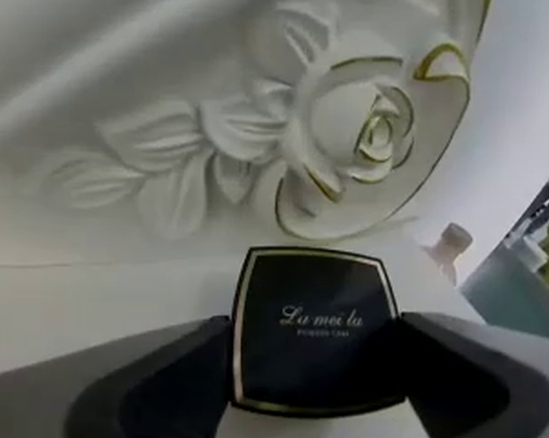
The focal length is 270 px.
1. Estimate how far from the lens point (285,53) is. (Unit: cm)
About 8.7 centimeters
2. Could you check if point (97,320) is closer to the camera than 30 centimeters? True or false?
True
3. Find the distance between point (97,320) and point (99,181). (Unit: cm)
About 6.9 centimeters
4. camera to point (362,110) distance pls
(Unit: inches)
About 3.9 inches
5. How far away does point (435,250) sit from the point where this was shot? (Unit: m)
About 0.261 meters
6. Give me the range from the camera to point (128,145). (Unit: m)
About 0.094 meters
